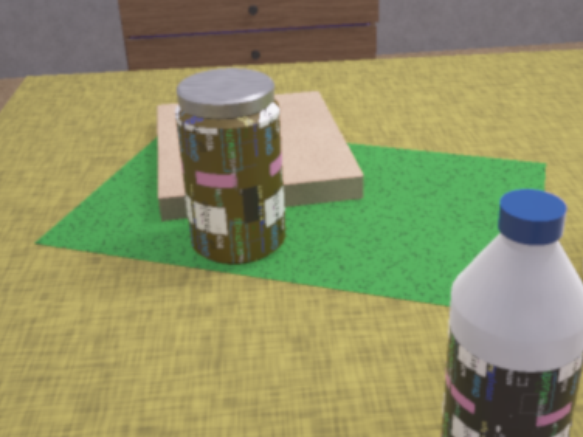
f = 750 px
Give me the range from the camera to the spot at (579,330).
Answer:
34.4 centimeters.
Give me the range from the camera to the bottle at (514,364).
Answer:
34.7 centimeters.
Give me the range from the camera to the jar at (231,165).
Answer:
56.8 centimeters.
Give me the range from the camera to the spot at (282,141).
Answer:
76.5 centimeters.
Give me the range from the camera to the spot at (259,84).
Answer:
57.3 centimeters.
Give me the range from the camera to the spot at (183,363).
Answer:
52.1 centimeters.
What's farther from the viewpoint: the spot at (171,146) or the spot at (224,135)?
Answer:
The spot at (171,146).
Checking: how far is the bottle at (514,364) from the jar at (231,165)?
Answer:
28.7 centimeters.
